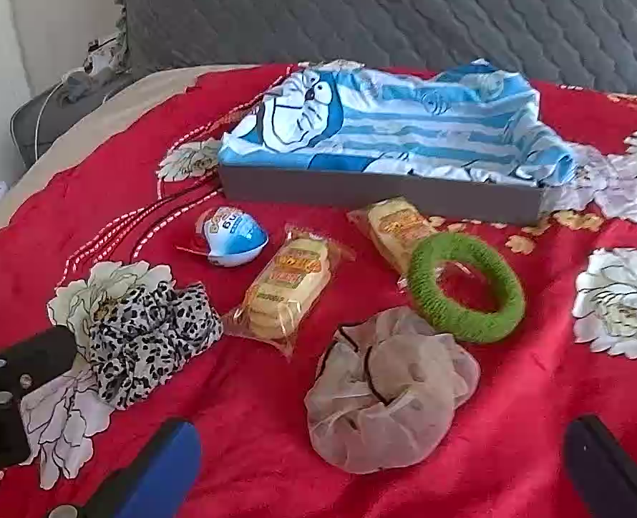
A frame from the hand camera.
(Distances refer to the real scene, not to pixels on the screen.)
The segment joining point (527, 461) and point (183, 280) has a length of 29 cm.
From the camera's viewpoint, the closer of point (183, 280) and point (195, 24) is point (183, 280).
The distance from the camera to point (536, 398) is 22 cm.
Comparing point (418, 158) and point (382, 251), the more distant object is point (418, 158).
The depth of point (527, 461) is 19 cm.
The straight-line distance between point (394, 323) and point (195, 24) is 81 cm.
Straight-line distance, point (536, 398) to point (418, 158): 28 cm.
